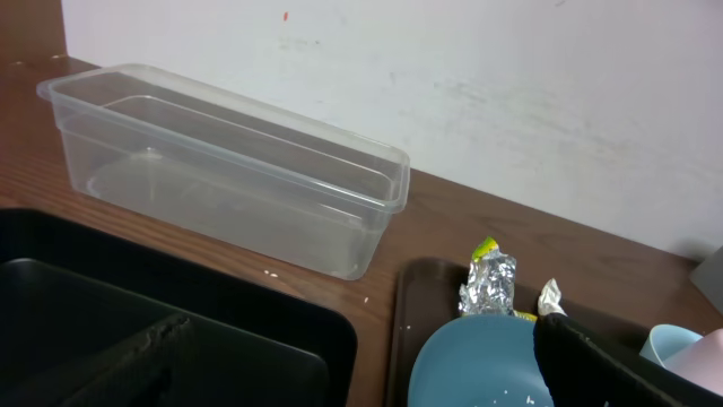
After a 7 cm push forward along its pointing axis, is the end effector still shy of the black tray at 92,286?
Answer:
Yes.
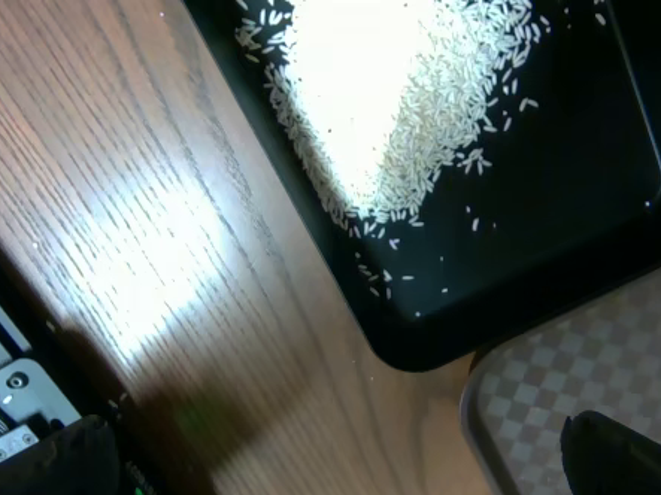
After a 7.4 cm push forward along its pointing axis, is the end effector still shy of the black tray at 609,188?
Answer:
Yes.
